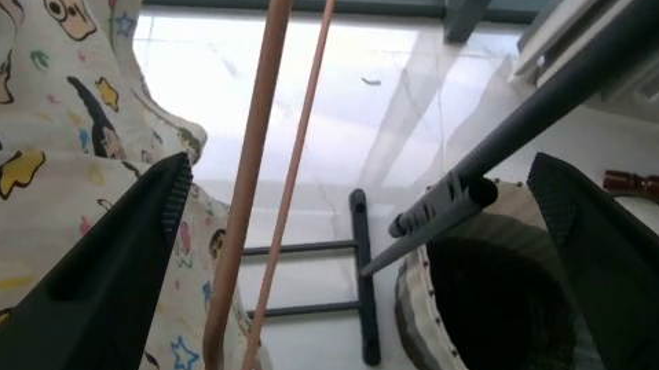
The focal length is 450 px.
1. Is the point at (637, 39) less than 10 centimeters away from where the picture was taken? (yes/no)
No
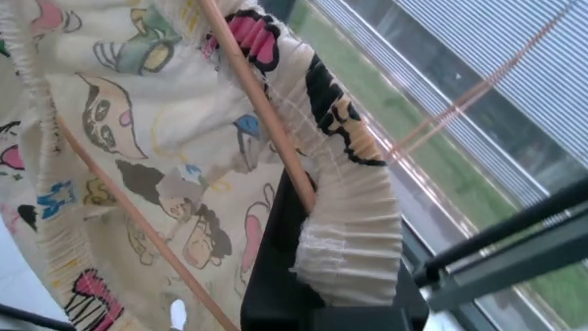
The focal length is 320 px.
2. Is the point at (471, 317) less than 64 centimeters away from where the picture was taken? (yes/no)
No
